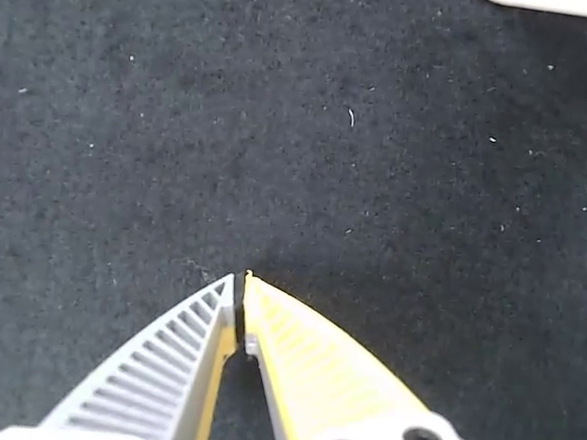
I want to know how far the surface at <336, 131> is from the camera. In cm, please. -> 14.1
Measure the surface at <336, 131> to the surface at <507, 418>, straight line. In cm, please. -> 9.5
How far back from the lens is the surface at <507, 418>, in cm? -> 14.1
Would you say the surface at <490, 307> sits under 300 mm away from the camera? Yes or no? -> yes
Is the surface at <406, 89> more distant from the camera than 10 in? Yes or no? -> no
